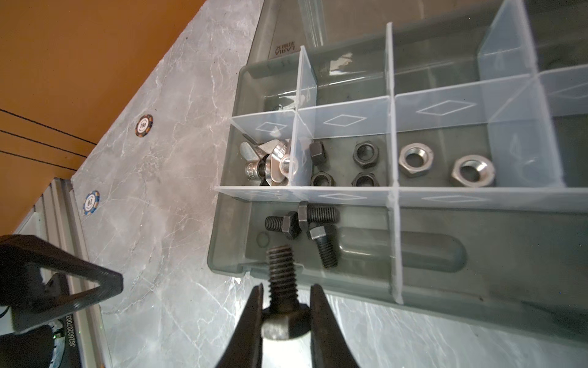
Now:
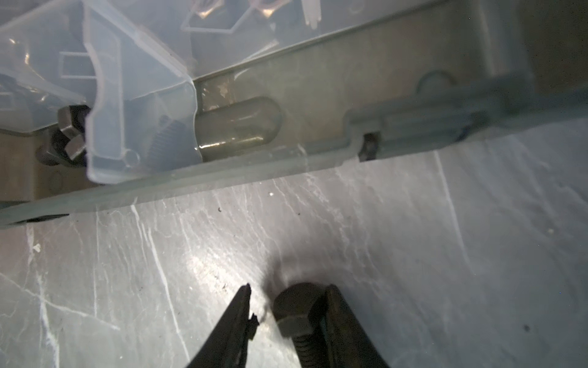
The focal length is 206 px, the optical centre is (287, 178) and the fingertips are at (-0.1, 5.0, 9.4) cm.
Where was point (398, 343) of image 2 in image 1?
out of view
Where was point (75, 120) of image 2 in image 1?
[309, 216]
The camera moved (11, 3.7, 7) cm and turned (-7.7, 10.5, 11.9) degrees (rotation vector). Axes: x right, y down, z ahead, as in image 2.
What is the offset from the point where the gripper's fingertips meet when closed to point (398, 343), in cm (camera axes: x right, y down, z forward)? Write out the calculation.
Same point in image 1: out of view, so can't triangulate
Depth by eye ≈ 9.0 cm
Right of the camera ≈ 4.8 cm
Down from the camera ≈ 6.7 cm
From the fingertips = (right, down, depth) - fingertips = (4.8, 6.7, 9.0) - (-0.1, 5.0, 9.4) = (4.9, 1.7, -0.4) cm
Between the fingers? maybe
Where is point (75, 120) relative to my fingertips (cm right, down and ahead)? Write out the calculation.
Same point in image 1: (309, 216)
Lens distortion: small
Corrected for the turn = (309, 216) rotated by (7.7, -10.5, -11.9) degrees = (276, 187)
Parallax in x = 276 - 75 = 201 px
Pixels from centre = 276 - 287 = -11 px
Depth = (focal length · move right - pixels from centre · move ahead) / parallax = (206 · 11 - (-11) · 7) / 201 = (2266 - (-77)) / 201 = 2343 / 201 = 11.7 cm
Right of the camera ≈ -12.1 cm
Down from the camera ≈ -3.1 cm
From the fingertips = (right, down, depth) - fingertips = (-12.1, -3.1, 11.7) - (-0.1, 5.0, 9.4) = (-12.0, -8.1, 2.3) cm
Between the fingers? no
